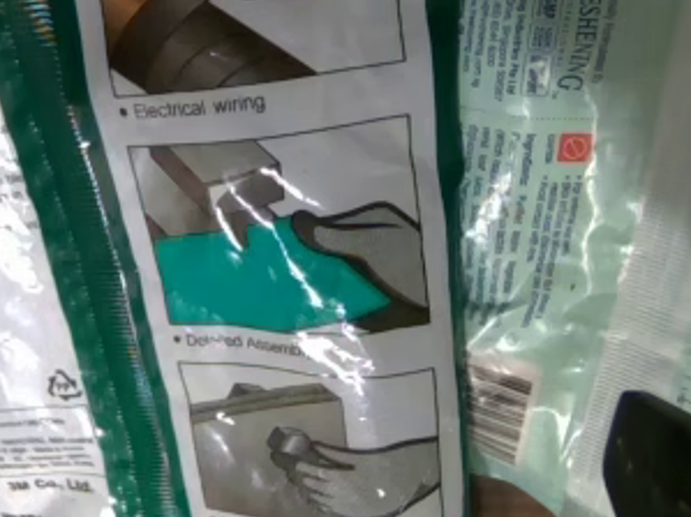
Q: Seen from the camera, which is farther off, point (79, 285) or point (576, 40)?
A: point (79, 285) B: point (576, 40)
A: A
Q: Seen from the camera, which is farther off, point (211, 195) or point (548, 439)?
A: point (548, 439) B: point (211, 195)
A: A
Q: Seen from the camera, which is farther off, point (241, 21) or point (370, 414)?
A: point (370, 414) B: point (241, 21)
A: A
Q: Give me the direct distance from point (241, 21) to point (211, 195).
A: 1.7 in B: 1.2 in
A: B
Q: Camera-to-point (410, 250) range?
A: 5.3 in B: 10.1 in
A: A
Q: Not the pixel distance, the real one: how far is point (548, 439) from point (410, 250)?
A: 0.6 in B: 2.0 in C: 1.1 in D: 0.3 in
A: B
